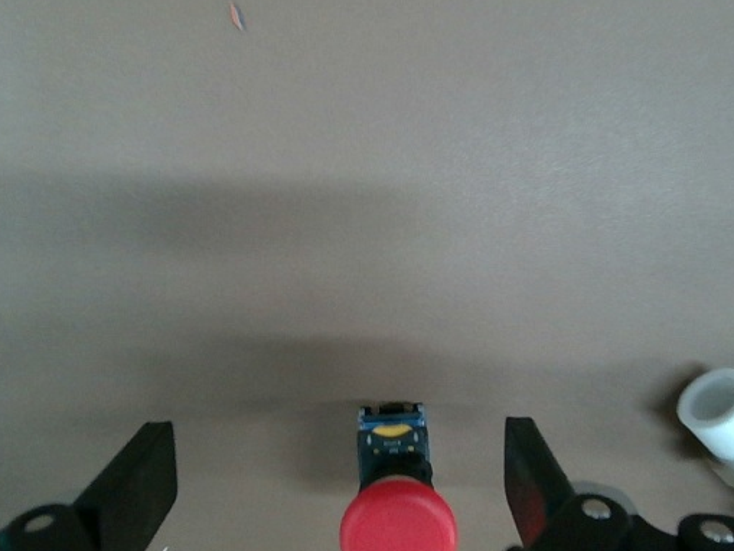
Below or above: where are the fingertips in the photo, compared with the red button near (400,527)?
above
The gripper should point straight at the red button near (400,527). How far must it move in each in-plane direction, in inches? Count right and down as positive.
0.7, 1.7
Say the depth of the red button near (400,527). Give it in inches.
7.3
